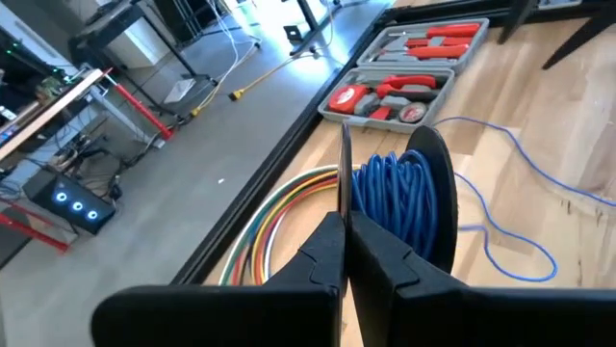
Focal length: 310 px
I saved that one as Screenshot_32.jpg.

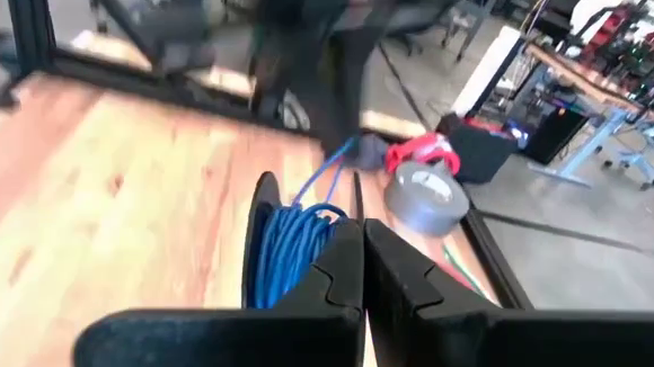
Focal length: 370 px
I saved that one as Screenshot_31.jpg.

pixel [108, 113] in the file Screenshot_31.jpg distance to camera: 0.5m
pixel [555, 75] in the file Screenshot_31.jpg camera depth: 3.1m
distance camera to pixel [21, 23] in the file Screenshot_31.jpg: 0.5m
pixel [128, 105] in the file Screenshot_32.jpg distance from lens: 3.1m
